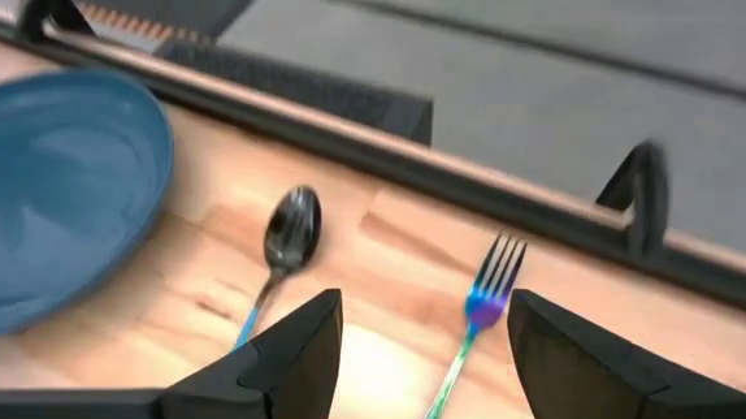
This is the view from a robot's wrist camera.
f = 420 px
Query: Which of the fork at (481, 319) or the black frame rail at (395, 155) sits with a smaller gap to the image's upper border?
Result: The black frame rail.
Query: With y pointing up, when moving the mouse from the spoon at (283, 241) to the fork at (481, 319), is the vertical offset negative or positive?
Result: Negative.
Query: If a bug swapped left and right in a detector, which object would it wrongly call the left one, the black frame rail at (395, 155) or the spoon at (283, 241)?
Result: The black frame rail.
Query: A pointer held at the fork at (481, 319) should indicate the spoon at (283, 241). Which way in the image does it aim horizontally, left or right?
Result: Left.
